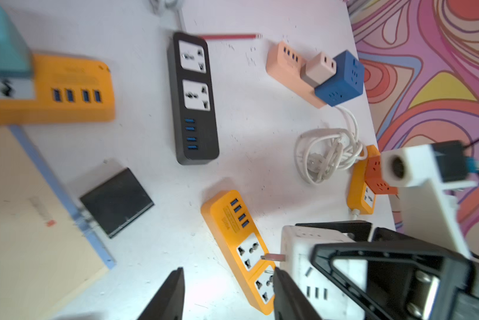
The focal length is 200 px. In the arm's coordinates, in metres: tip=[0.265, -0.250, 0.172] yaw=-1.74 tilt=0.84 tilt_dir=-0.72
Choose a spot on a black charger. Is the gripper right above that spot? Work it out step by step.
Black charger: at (116, 201)
Spot straight below the gripper: (158, 244)
Gap right in the image ≈ -0.049 m
Gap up in the image ≈ 0.043 m
Image right, in the arm's axes = (cos(yaw), sin(yaw)) = (cos(-1.74), sin(-1.74)) = (-0.168, -0.986)
Image up, in the arm's axes = (-sin(yaw), cos(yaw)) = (0.986, -0.168)
Move = gap right × image right + gap up × image up = -0.049 × (-0.168, -0.986) + 0.043 × (0.986, -0.168) = (0.051, 0.041) m
New position = tip + move = (0.265, -0.250) + (0.051, 0.041) = (0.316, -0.209) m
Length of the move = √(0.051² + 0.041²) = 0.065 m
Lined up (within 0.02 m)? 0.065 ≥ 0.02, so no
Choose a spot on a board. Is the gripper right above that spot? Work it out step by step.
Board: at (5, 210)
Spot straight below the gripper: (158, 244)
Gap right in the image ≈ -0.133 m
Gap up in the image ≈ 0.034 m
Image right, in the arm's axes = (cos(yaw), sin(yaw)) = (cos(-1.74), sin(-1.74)) = (-0.168, -0.986)
Image up, in the arm's axes = (-sin(yaw), cos(yaw)) = (0.986, -0.168)
Move = gap right × image right + gap up × image up = -0.133 × (-0.168, -0.986) + 0.034 × (0.986, -0.168) = (0.056, 0.125) m
New position = tip + move = (0.265, -0.250) + (0.056, 0.125) = (0.321, -0.125) m
Length of the move = √(0.056² + 0.125²) = 0.137 m
Lined up (within 0.02 m)? 0.137 ≥ 0.02, so no
